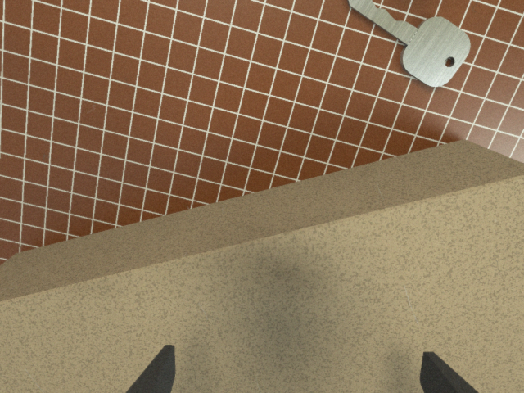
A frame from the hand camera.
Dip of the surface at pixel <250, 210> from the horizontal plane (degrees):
90
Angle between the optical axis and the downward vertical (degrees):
20
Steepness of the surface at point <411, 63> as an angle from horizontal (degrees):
0
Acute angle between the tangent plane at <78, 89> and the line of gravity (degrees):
90
